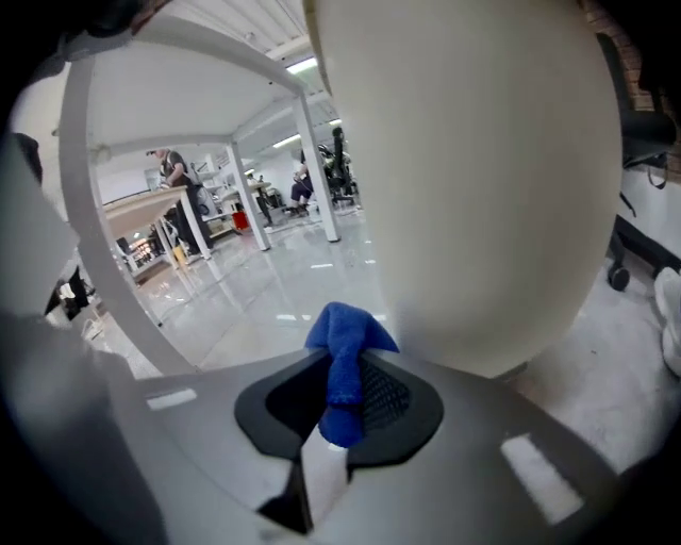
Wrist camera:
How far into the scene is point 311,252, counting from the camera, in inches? Approx. 26.9 in
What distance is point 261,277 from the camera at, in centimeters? Approx. 56.6 cm
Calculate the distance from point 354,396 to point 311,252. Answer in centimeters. Approx. 63.8 cm
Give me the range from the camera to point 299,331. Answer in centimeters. Approx. 28.3 cm
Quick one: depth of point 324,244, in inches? Approx. 29.9 in
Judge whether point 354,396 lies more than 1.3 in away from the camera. Yes
